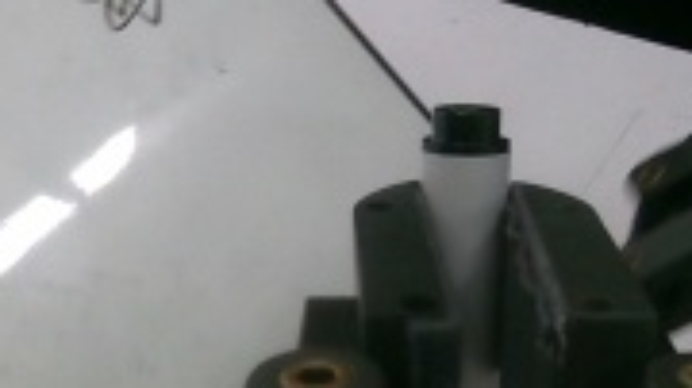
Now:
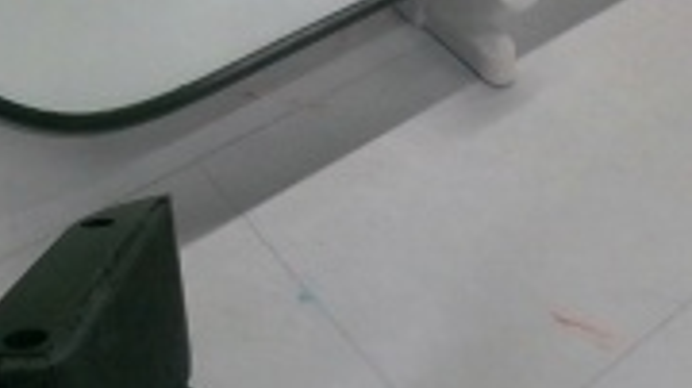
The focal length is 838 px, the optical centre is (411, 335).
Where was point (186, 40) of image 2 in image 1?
out of view
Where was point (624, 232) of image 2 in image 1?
out of view
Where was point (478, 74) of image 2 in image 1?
out of view
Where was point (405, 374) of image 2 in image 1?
out of view
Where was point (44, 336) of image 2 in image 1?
on the gripper
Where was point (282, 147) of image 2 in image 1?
out of view
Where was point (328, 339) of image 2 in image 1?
out of view
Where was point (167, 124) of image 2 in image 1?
out of view
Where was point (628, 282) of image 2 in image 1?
out of view
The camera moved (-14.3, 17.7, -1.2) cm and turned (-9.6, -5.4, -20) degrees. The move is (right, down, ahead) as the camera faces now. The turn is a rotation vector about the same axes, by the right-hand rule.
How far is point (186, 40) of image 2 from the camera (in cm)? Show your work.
Same point in image 1: out of view, so can't triangulate
Depth by eye ≈ 15.3 cm
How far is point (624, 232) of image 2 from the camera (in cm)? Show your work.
Same point in image 1: out of view, so can't triangulate
Depth by eye ≈ 18.9 cm
